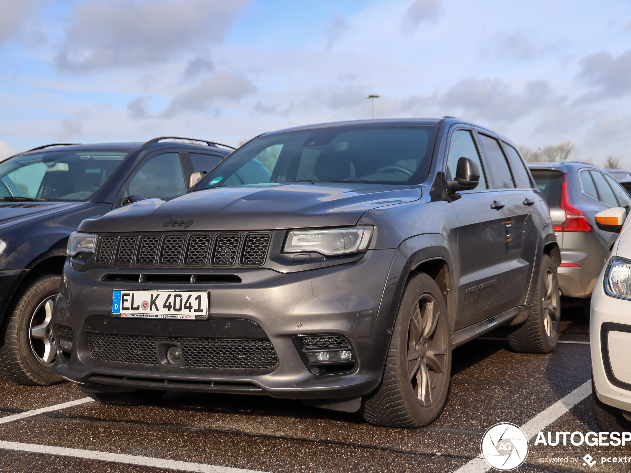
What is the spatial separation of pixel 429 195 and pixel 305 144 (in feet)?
4.01

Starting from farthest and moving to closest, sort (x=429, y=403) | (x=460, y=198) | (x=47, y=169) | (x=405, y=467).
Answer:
(x=47, y=169), (x=460, y=198), (x=429, y=403), (x=405, y=467)

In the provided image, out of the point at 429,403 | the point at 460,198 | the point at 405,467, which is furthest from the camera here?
the point at 460,198

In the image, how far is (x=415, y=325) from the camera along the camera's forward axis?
3671 millimetres

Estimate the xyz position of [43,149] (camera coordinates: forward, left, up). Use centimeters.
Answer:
(658, 254, 82)

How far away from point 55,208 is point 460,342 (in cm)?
303

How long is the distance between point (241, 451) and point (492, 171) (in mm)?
3049

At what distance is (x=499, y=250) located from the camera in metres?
4.93

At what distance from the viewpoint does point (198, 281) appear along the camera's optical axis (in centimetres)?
333

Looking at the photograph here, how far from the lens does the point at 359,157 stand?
4571 millimetres

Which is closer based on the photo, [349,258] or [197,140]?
[349,258]

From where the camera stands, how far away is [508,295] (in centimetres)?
510

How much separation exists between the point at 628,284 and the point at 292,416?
1.89 meters

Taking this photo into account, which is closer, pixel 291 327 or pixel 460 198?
pixel 291 327

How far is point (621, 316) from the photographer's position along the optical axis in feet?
9.99

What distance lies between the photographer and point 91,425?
12.6ft

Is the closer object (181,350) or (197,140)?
(181,350)

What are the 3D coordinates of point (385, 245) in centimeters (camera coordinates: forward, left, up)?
(338, -33, -4)

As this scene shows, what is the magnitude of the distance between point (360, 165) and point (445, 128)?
691 mm

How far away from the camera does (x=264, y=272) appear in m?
3.22

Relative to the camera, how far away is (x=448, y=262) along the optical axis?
159 inches

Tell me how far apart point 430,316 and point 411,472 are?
0.97 metres

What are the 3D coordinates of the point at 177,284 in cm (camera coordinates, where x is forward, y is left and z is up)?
(335, 66, -23)
